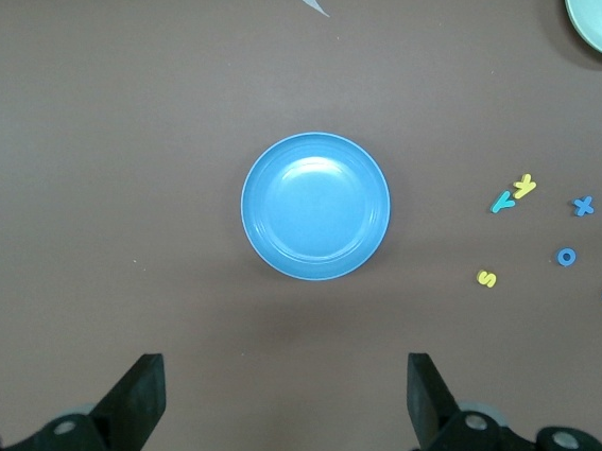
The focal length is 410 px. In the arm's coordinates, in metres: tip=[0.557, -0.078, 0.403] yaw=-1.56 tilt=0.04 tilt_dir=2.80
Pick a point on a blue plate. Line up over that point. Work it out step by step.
Blue plate: at (315, 197)
Spot straight below the gripper: (310, 215)
Offset right in the image ~ 0.008 m
Offset up in the image ~ 0.024 m
Image right, in the arm's axes = (cos(yaw), sin(yaw)) = (cos(-1.56), sin(-1.56)) = (0.011, -1.000)
Image up, in the arm's axes = (-sin(yaw), cos(yaw)) = (1.000, 0.011)
Move = offset right * image right + offset up * image up = 0.008 * (0.011, -1.000) + 0.024 * (1.000, 0.011) = (0.024, -0.008) m
New position = tip + move = (0.557, -0.078) + (0.024, -0.008) = (0.581, -0.086) m
Distance to move = sqrt(0.024**2 + (-0.008)**2) = 0.025 m
Lined up before the move (within 0.02 m)? 0.025 >= 0.02, so no
